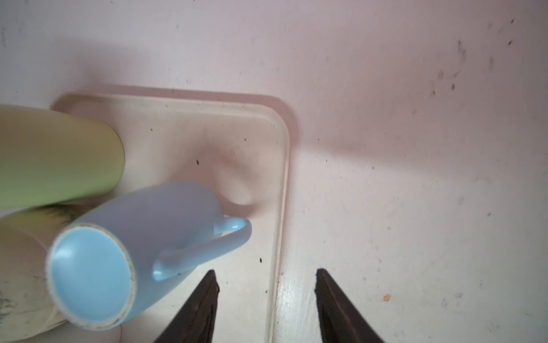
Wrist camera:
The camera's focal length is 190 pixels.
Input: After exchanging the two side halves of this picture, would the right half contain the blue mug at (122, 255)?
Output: yes
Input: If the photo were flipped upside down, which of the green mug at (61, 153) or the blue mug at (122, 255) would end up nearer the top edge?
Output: the blue mug
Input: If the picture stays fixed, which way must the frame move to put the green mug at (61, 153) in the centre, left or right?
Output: left
